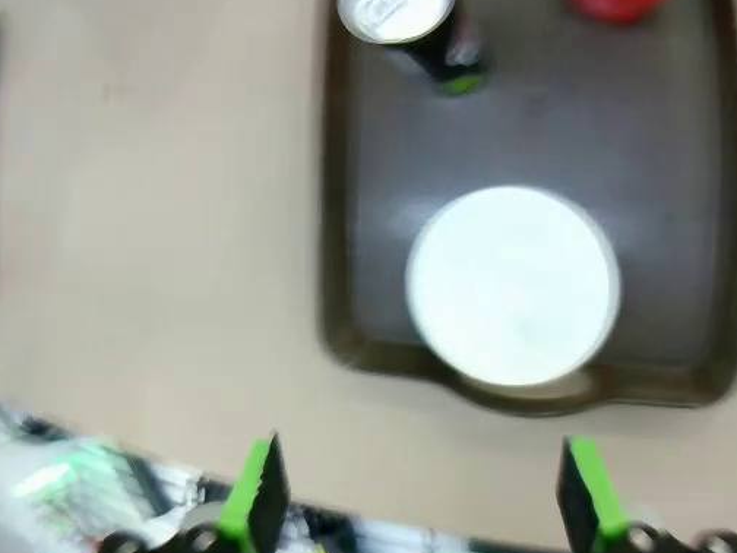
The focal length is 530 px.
1. As seen in the photo, which lies farther from the camera: the spot at 293,429 or the spot at 424,70?
the spot at 293,429
2. What's the z-distance of the spot at 277,136 from the camera?
approx. 39.4 cm
3. Of the spot at 429,272 and the spot at 364,147, which one is farther from the camera?
the spot at 364,147
